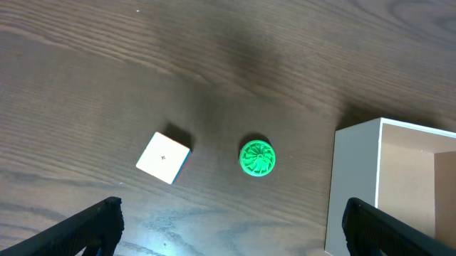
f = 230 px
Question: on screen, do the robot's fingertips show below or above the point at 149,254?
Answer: above

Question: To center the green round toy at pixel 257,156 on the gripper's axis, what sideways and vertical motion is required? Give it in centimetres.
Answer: 4.0 cm to the right; 10.9 cm down

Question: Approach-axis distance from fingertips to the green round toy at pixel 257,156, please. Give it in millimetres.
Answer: ~208 mm

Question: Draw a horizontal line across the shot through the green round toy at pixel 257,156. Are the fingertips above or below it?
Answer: below

